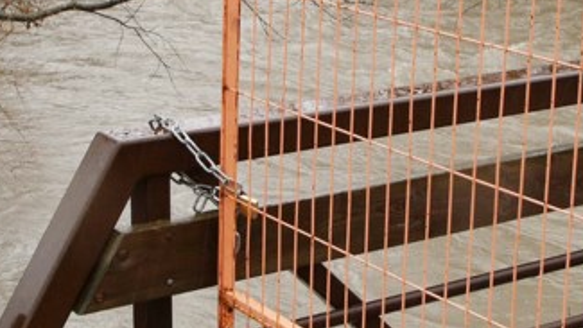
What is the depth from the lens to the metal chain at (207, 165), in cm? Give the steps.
Edges: (156, 114), (257, 214)
True size across the view ~ 25.5 cm
Size in pixels = sqrt((257 - 156)**2 + (214 - 114)**2) = 142 px
Focal length ~ 1480 px
Distance from the camera = focal length * true size / size in pixels = 1480 * 25.5 / 142 = 265.8 cm
